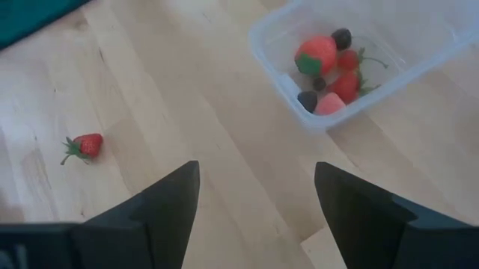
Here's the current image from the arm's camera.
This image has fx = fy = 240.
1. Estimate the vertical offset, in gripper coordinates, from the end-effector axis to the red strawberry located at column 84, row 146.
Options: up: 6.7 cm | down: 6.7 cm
down: 6.7 cm
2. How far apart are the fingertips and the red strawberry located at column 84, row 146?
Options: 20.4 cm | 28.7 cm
28.7 cm
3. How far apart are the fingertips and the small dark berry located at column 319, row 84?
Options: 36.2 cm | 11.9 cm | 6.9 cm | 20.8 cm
20.8 cm
